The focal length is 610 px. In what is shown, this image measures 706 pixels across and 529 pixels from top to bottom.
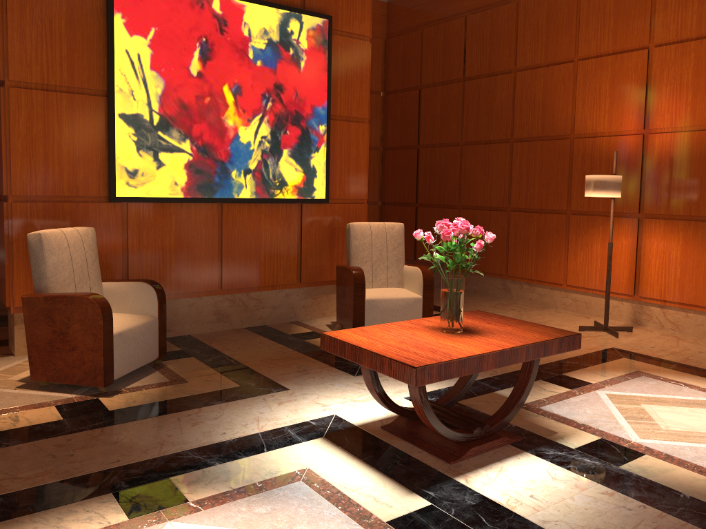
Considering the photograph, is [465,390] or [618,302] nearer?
[465,390]

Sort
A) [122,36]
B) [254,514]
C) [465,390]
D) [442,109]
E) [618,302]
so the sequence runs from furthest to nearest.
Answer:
[442,109]
[618,302]
[122,36]
[465,390]
[254,514]

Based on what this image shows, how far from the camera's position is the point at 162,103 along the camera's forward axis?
4.82 metres

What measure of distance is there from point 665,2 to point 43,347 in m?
5.86

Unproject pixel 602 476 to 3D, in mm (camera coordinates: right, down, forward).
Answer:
(1117, 1063, 2739)

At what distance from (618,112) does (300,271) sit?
349 cm

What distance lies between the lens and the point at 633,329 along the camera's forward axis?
577 centimetres

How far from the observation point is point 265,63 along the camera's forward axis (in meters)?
5.32

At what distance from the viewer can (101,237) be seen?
4689 millimetres

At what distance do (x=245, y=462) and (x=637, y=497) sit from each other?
1706 millimetres

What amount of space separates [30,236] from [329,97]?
2.92 meters

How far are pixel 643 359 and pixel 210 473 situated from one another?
3525 mm

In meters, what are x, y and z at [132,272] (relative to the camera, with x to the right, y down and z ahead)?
(-1.75, 0.26, 4.84)

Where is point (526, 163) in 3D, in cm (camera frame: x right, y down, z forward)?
(197, -87, 693)

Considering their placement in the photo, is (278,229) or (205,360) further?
(278,229)

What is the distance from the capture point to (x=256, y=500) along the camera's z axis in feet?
8.10

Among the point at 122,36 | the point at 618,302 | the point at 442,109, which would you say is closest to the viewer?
the point at 122,36

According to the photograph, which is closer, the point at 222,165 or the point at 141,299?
the point at 141,299

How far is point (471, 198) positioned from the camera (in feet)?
25.0

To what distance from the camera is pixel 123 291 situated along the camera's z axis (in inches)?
168

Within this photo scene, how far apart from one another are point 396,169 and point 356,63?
2971 mm

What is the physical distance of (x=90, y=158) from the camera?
15.1 feet

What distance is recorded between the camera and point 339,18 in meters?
5.80
